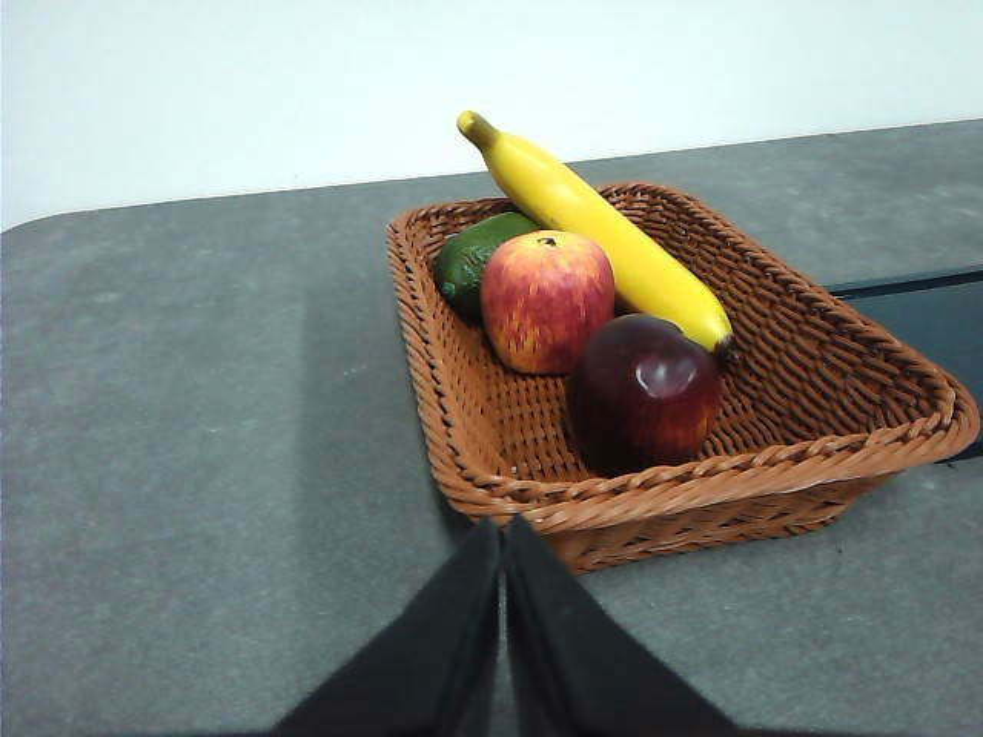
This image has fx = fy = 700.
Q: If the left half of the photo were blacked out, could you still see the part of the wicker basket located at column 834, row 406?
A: yes
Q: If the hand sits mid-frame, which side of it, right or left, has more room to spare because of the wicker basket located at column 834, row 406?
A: left
